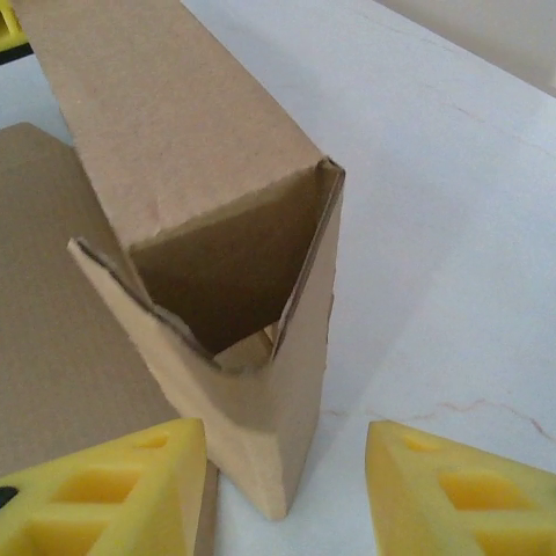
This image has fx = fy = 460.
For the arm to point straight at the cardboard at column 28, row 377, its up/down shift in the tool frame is 8.5 centimeters down.
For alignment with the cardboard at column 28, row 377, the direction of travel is left.
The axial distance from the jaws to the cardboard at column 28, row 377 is 12.4 centimeters.
